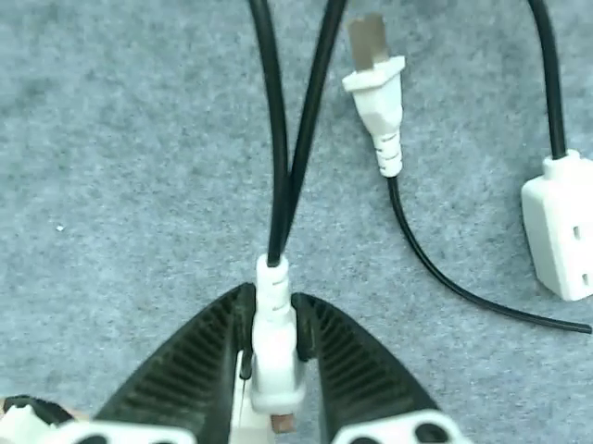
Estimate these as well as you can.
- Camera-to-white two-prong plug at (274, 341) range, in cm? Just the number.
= 11.8
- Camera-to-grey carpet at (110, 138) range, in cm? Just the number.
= 15.8
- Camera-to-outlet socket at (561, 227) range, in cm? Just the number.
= 15.6
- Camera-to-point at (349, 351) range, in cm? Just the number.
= 10.0
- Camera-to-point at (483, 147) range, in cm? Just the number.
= 16.3
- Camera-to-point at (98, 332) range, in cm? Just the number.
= 19.2
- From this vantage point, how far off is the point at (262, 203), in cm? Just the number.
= 17.0
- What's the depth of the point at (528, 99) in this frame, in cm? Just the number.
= 15.7
